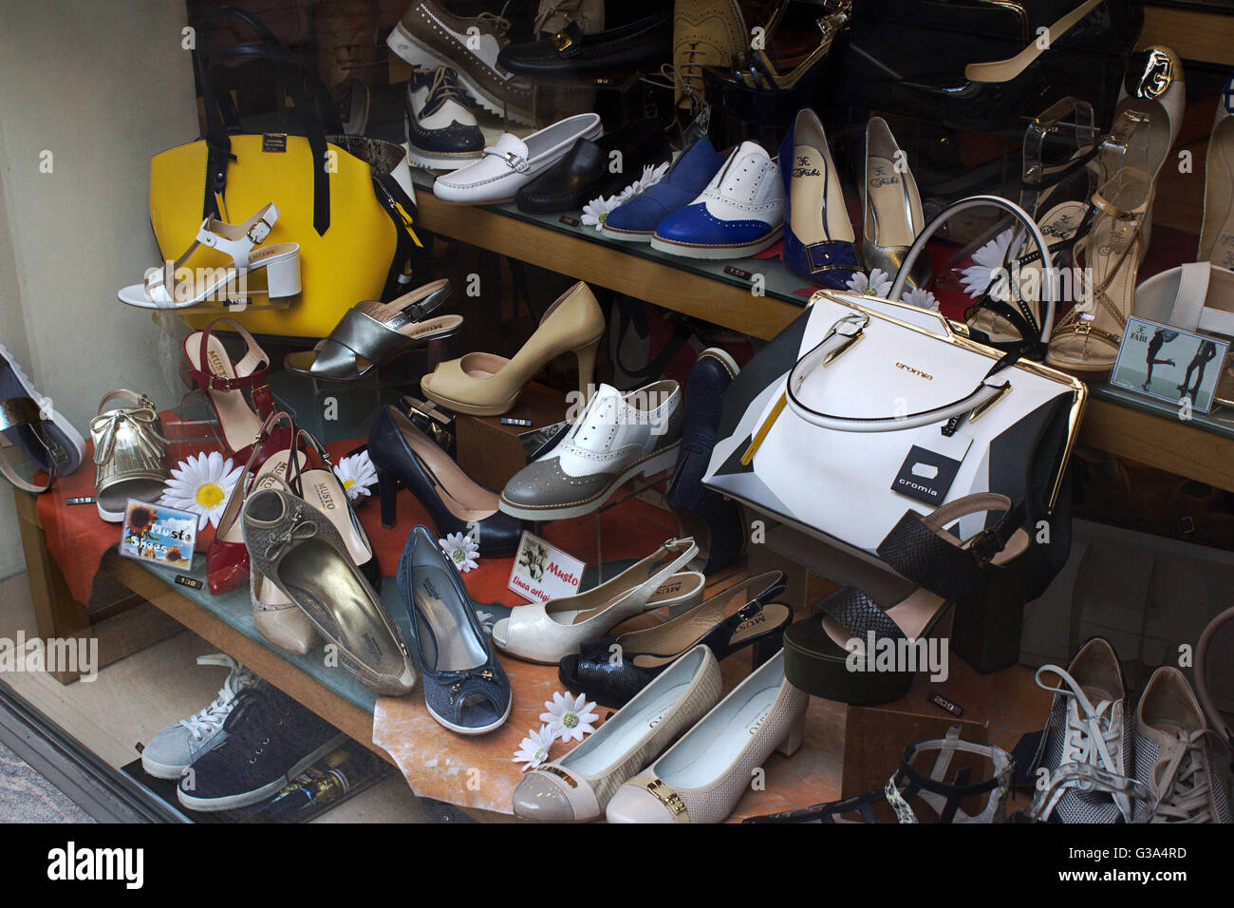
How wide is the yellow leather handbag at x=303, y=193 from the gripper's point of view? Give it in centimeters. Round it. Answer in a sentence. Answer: Width-wise, the yellow leather handbag at x=303, y=193 comes in at 38 centimeters.
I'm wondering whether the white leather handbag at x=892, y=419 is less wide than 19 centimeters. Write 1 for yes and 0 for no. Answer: 0
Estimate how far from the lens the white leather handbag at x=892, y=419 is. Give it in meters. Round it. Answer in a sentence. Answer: Measured from the camera, the white leather handbag at x=892, y=419 is 1.48 meters away.
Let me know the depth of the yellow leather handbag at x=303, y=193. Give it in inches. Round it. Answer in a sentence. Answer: In this image, the depth of the yellow leather handbag at x=303, y=193 is roughly 80 inches.
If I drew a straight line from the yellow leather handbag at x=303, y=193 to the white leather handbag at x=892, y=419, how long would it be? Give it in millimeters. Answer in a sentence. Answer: The estimated distance from the white leather handbag at x=892, y=419 to the yellow leather handbag at x=303, y=193 is 885 millimeters.
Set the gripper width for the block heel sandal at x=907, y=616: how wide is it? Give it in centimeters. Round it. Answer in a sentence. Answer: The span of the block heel sandal at x=907, y=616 from edge to edge is 9 centimeters.
